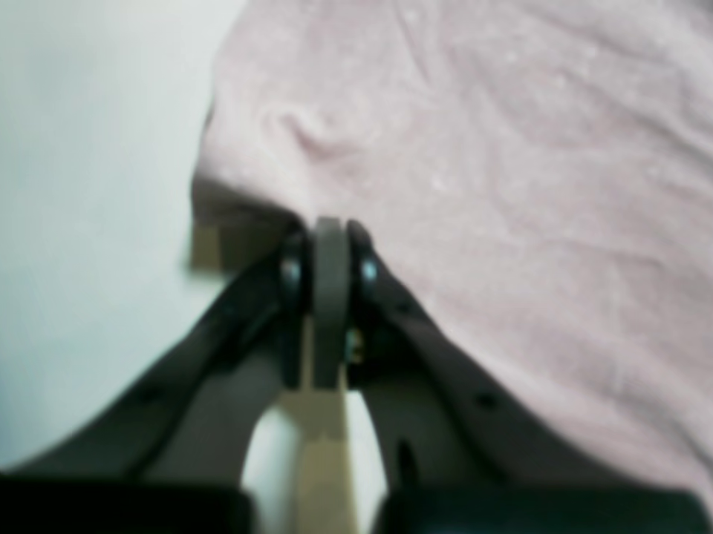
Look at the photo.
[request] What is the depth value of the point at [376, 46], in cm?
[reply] 12.5 cm, roughly.
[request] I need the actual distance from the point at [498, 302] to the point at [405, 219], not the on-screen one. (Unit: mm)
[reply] Somewhere around 38 mm.
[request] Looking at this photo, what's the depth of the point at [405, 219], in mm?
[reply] 126 mm.
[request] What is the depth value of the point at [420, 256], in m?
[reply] I'd estimate 0.126 m.
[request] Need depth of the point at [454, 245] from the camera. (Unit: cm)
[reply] 12.8 cm or so.
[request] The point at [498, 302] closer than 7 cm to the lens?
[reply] no
